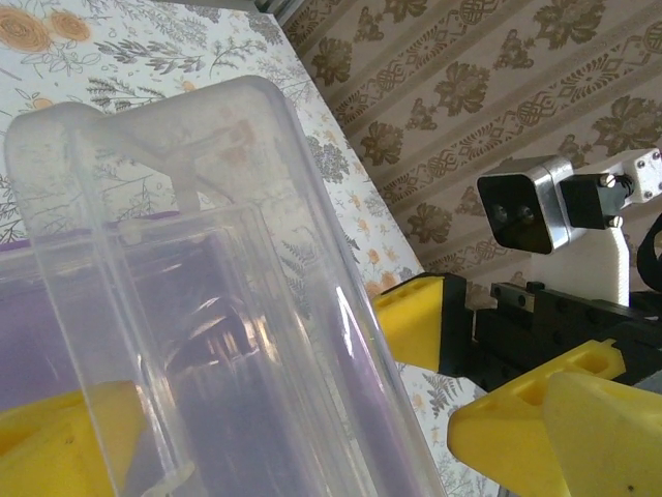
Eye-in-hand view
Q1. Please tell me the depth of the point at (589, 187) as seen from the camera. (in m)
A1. Approximately 0.164 metres

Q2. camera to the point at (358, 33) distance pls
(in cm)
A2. Approximately 55.8 centimetres

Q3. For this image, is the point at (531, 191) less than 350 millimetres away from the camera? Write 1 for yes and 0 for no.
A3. 1

